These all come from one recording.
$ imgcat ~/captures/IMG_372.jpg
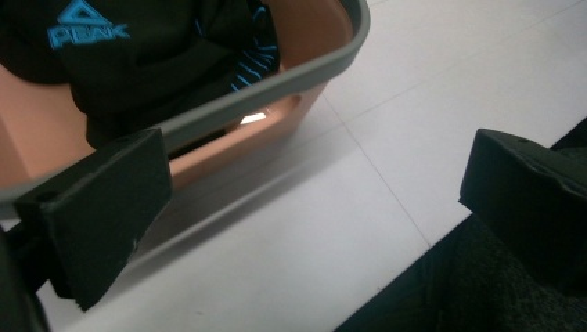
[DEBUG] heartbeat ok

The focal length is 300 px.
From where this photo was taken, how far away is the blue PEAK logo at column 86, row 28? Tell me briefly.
It's 14.8 cm away.

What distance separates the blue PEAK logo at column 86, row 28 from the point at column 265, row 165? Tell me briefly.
About 12.0 cm.

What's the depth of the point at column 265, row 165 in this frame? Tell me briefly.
19.9 cm from the camera.

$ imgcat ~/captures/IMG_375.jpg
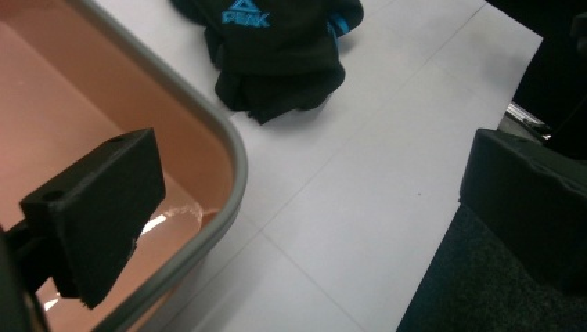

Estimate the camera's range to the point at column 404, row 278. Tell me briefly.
It's 20.9 cm away.

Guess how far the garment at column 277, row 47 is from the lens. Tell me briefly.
The camera is 22.0 cm from the garment at column 277, row 47.

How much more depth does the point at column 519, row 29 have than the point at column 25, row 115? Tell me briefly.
About 28.6 cm further away.

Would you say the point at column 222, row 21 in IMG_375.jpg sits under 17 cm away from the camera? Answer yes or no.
no

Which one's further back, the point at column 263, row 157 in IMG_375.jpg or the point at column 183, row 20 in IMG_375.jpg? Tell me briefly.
I'd go with the point at column 183, row 20 in IMG_375.jpg.

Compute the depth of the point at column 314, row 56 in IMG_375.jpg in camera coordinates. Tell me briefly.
22.5 cm from the camera.

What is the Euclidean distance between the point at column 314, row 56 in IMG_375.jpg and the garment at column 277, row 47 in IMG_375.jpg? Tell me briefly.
Around 2.9 cm.

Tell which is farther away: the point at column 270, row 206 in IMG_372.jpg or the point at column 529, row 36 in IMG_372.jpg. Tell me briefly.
The point at column 529, row 36 in IMG_372.jpg, it's more distant.

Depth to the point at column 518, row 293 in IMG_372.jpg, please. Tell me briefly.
Estimated at 20.5 cm.

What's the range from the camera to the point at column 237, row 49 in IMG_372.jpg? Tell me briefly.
The camera is 18.4 cm from the point at column 237, row 49 in IMG_372.jpg.

